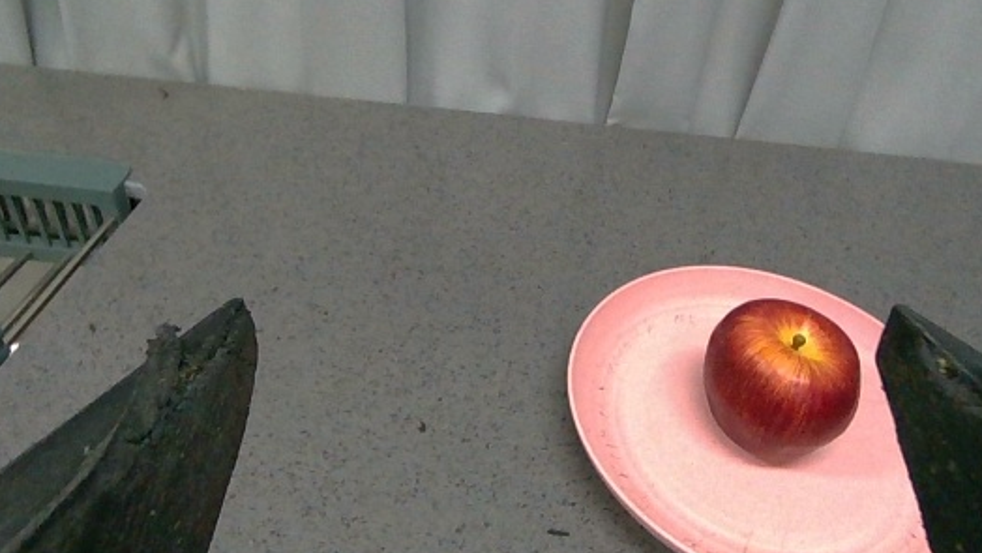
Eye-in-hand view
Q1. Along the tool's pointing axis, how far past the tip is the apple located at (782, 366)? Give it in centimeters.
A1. 20.6 centimeters.

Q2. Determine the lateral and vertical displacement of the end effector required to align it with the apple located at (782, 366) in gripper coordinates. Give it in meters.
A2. Right: 0.139 meters; down: 0.201 meters.

